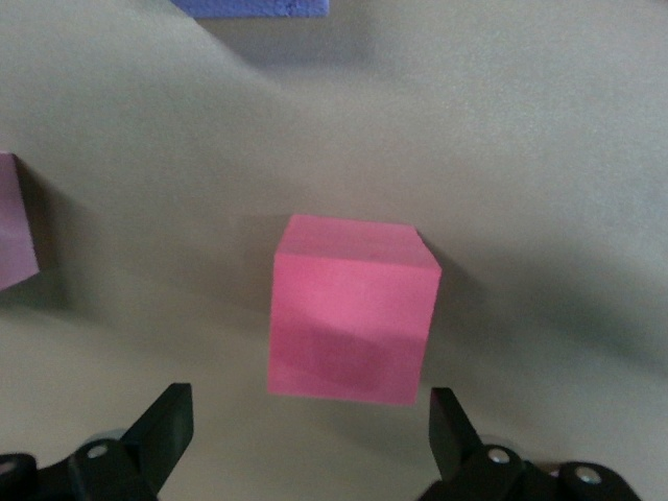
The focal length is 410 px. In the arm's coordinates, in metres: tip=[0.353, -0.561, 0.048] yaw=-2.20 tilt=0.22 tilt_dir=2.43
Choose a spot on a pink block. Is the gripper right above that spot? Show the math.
Pink block: pixel (356, 282)
Where the gripper would land: (319, 338)
Error right in the image ≈ 0.018 m
Error up in the image ≈ 0.057 m
Image right, in the arm's axes = (cos(yaw), sin(yaw)) = (cos(-2.20), sin(-2.20)) = (-0.589, -0.808)
Image up, in the arm's axes = (-sin(yaw), cos(yaw)) = (0.808, -0.589)
Move = error right × image right + error up × image up = 0.018 × (-0.589, -0.808) + 0.057 × (0.808, -0.589) = (0.035, -0.048) m
Goal = tip + move = (0.353, -0.561) + (0.035, -0.048) = (0.388, -0.609) m
Length of the move = √(0.035² + (-0.048)²) = 0.059 m
Lined up (within 0.02 m)? 0.059 ≥ 0.02, so no
